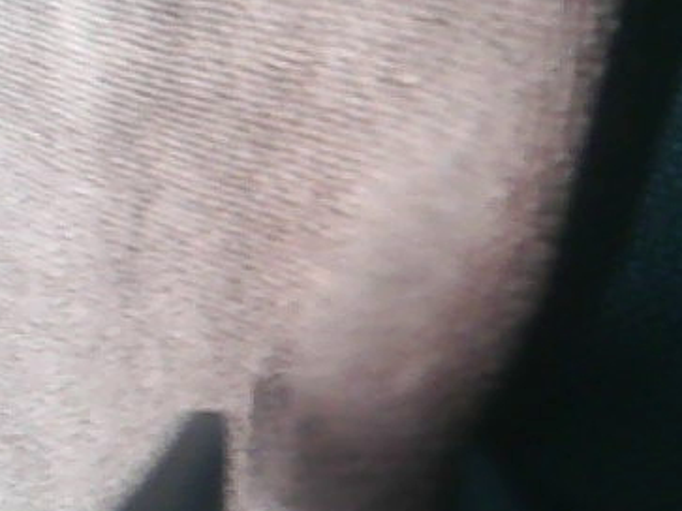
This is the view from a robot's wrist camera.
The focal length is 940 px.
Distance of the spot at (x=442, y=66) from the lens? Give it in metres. That's 0.105 m.
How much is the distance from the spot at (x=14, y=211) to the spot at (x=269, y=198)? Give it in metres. 0.048 m
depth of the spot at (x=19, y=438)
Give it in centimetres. 15.5 cm from the camera.
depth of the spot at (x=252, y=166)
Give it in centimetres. Around 11.9 cm.
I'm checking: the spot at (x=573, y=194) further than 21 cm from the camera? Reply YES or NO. NO
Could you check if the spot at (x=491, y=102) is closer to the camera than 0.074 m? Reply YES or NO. NO
